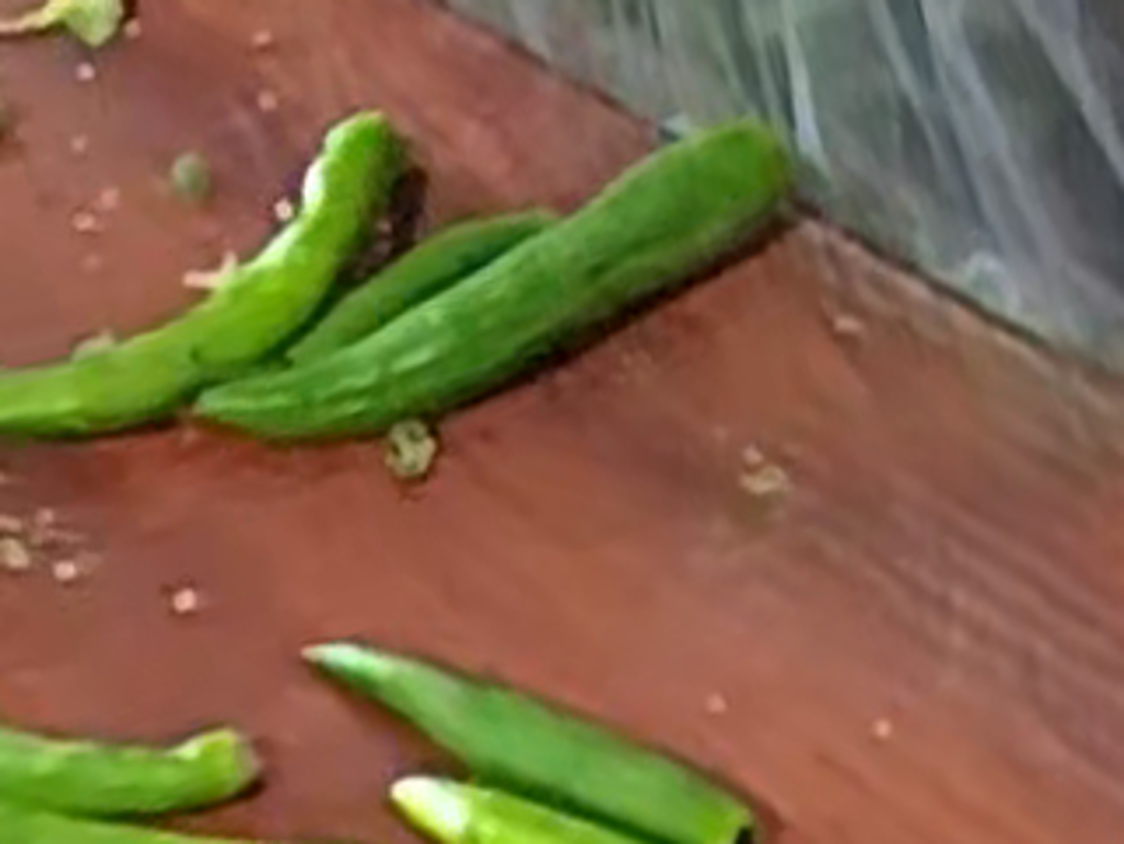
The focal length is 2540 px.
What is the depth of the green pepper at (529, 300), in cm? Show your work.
Edges: (245, 433), (786, 141)
Actual span ≈ 13.3 cm
Span in the image = sqrt((786 - 245)^2 + (433 - 141)^2) = 615 px
Depth = focal length * actual span / span in the image = 2540 * 13.3 / 615 = 54.9 cm
